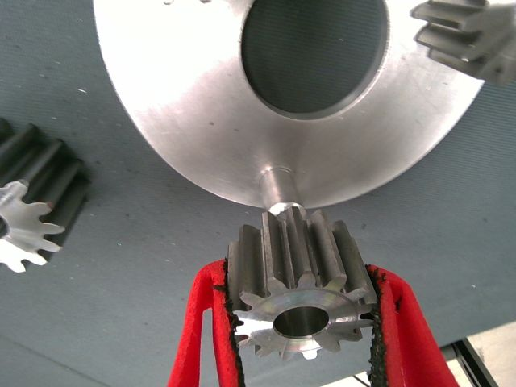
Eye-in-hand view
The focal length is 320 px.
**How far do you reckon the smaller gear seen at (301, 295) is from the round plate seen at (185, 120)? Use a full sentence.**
The real-world distance between the smaller gear seen at (301, 295) and the round plate seen at (185, 120) is approximately 7.5 centimetres.

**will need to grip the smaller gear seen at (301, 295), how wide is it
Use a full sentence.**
Side to side, the width of the smaller gear seen at (301, 295) is about 3.7 centimetres.

